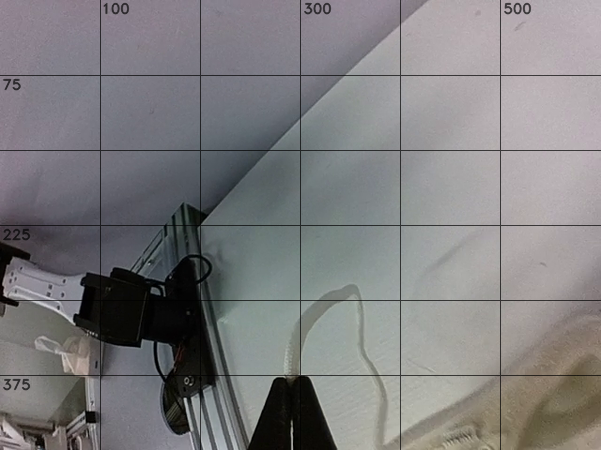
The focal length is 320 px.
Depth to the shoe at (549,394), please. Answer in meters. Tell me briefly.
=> The shoe at (549,394) appears at a camera distance of 0.111 metres.
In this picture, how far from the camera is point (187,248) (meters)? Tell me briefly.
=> The distance between the lens and point (187,248) is 0.479 metres.
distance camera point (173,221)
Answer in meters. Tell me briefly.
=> The distance between the lens and point (173,221) is 0.527 metres.
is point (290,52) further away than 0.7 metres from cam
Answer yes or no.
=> no
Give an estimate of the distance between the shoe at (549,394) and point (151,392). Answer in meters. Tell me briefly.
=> As the crow flies, the shoe at (549,394) to point (151,392) is 0.518 metres.
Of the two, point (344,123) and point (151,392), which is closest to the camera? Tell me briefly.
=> Comparing point (344,123) and point (151,392), the smaller distance from the camera belongs to point (344,123).
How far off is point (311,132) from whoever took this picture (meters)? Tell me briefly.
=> The distance between the lens and point (311,132) is 0.414 metres.
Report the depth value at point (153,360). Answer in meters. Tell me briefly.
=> Point (153,360) sits 0.460 metres from the camera.
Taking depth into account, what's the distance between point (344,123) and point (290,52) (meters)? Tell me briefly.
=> distance from point (344,123) to point (290,52) is roughly 0.124 metres
